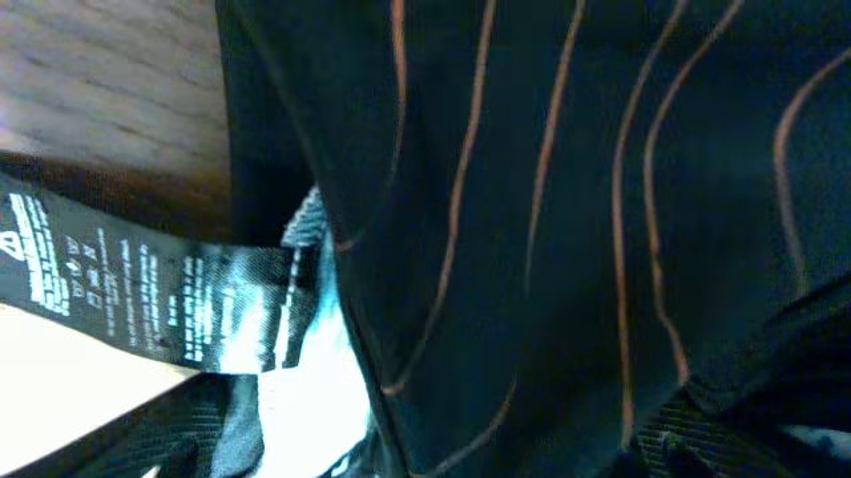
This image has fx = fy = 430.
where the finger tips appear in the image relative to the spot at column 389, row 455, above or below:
above
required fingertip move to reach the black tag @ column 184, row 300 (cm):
4.1 to the left, 3.0 up and 0.9 back
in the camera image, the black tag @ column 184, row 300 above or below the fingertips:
above
